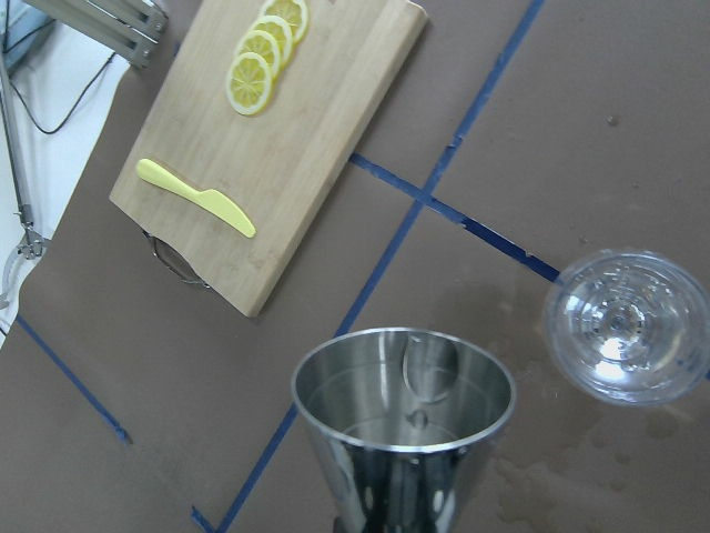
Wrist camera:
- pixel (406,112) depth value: 47.4 cm
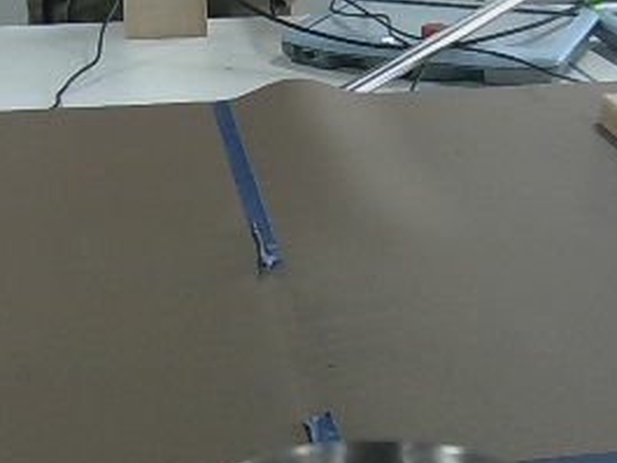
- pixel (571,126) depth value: 63.6 cm
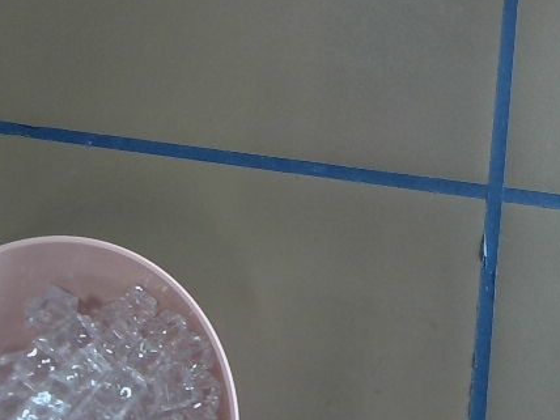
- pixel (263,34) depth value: 44.8 cm
